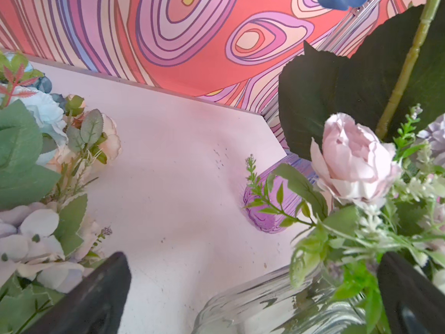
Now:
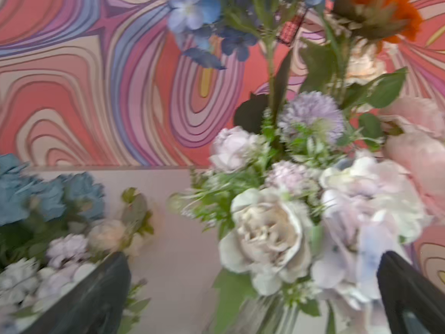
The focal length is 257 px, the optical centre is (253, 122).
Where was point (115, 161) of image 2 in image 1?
[50, 53]
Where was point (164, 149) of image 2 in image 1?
[123, 58]
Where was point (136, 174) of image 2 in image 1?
[79, 78]
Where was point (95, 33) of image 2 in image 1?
out of view
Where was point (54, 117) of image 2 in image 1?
out of view
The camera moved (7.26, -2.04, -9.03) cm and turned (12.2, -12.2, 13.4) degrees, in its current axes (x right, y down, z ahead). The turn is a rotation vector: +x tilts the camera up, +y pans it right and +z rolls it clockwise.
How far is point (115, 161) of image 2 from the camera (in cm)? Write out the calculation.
In image 1: (50, 53)
Lens distortion: small, but non-square pixels can throw off triangulation
Depth by eye ≈ 59.8 cm
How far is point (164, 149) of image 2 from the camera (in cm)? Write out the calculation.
In image 1: (123, 58)
Lens distortion: small
Corrected for the turn = (123, 58) rotated by (-12.2, 12.2, -13.4) degrees = (183, 139)
Parallax in x = 183 - 164 = 19 px
Pixels from centre = 183 - 253 = -70 px
Depth = (focal length * move right - pixels from centre * move ahead) / parallax = (257 * 7.26 - (-70) * (-9.03)) / 19 = (1865.82 - 632.1) / 19 = 1233.72 / 19 = 64.9 cm
